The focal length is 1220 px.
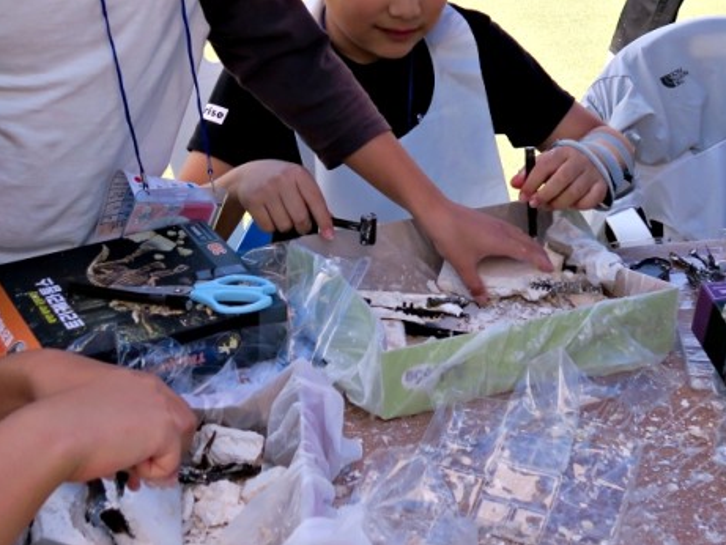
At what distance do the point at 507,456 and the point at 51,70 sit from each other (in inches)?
35.0

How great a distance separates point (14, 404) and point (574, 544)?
0.66m

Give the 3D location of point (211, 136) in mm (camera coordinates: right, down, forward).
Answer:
(-307, -277, 2461)

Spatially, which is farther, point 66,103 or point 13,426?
point 66,103

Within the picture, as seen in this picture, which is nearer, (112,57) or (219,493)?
(219,493)

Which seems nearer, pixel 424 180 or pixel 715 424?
pixel 715 424

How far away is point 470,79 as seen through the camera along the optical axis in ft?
8.37

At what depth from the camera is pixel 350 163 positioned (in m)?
2.03

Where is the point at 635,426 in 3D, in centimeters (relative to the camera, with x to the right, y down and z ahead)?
(34, 19, 155)

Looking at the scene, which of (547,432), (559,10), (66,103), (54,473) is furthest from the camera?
(559,10)

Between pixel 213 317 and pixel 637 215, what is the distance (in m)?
1.55

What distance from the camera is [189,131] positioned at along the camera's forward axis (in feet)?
7.76

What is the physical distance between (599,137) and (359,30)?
515mm

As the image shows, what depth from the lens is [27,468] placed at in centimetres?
111

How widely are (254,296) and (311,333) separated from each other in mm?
127

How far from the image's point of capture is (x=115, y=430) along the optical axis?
3.84 feet

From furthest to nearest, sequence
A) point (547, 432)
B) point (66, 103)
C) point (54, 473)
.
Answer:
point (66, 103), point (547, 432), point (54, 473)

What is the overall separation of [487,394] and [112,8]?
799 millimetres

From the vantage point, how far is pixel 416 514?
1.37 meters

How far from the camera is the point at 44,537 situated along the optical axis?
3.97ft

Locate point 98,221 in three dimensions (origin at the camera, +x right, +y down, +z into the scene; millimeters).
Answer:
(-420, -83, 1934)

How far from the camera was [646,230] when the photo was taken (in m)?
2.77

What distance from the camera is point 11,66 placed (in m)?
1.78
